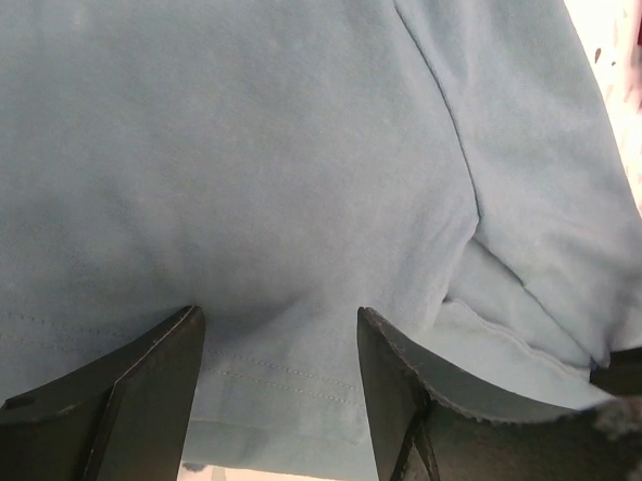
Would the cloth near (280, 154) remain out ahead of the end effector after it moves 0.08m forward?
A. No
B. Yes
A
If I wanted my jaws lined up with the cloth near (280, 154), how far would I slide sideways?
right 0.001m
